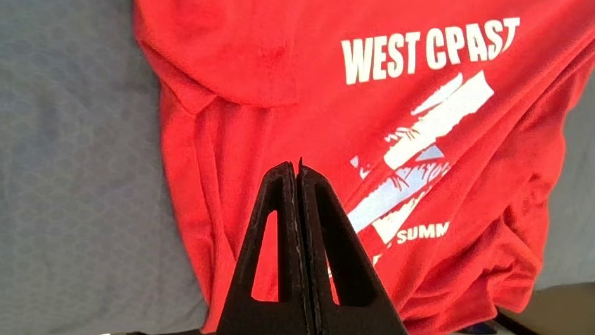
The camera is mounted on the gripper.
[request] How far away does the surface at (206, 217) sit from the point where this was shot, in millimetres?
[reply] I'd say 213 millimetres.
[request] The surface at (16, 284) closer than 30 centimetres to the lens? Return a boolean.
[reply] True
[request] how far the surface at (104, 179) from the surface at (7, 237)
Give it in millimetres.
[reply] It comes to 49 millimetres.
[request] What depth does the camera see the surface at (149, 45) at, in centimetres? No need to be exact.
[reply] Around 18 centimetres.
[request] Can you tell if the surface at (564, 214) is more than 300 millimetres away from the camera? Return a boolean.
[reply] True
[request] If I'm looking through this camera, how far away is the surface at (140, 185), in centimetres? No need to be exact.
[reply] Depth: 20 centimetres.
